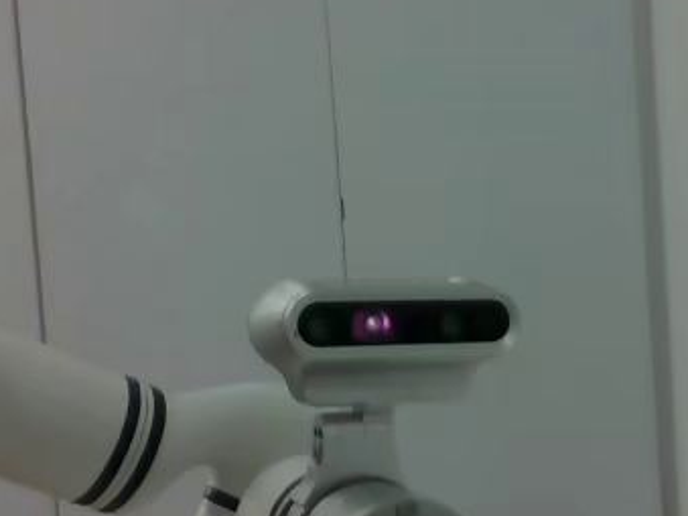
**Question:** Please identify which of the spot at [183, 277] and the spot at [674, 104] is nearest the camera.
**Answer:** the spot at [674, 104]

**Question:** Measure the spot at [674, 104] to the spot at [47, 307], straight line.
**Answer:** 0.71 metres

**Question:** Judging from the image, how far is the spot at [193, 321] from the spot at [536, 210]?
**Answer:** 0.40 metres

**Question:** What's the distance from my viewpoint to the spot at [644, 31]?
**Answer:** 1.29 metres

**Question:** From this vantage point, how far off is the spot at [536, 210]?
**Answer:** 1.33 metres

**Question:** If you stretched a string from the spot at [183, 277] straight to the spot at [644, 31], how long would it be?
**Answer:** 0.57 metres

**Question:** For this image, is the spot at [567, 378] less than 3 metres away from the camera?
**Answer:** yes

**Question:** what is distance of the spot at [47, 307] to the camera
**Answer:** 1.39 metres

